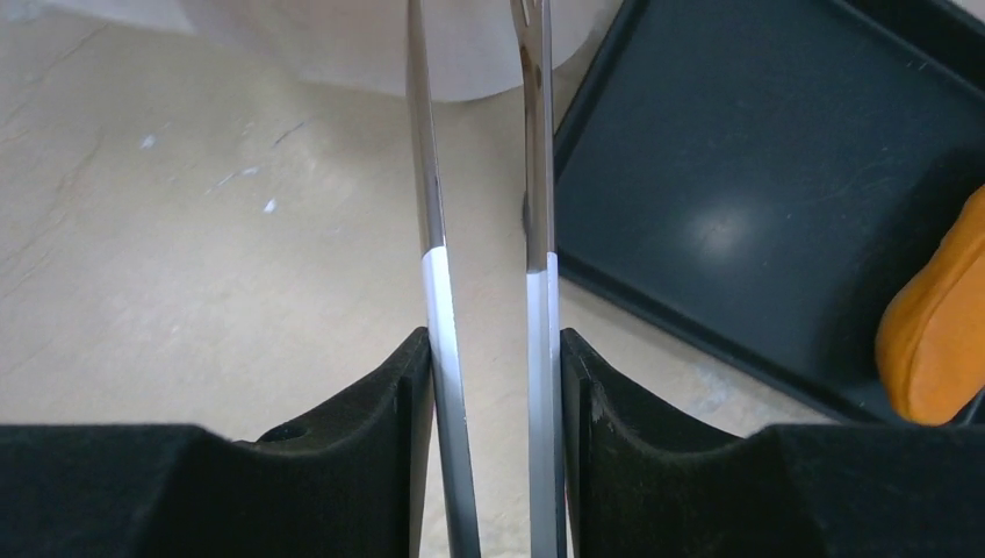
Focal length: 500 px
Q: Would the paper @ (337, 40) remain out ahead of the end effector after it moves 28 centimeters forward?
[1] No
[2] Yes
A: 1
Q: Horizontal alignment with the paper requires moving which way, left or right?
[1] right
[2] left
A: 2
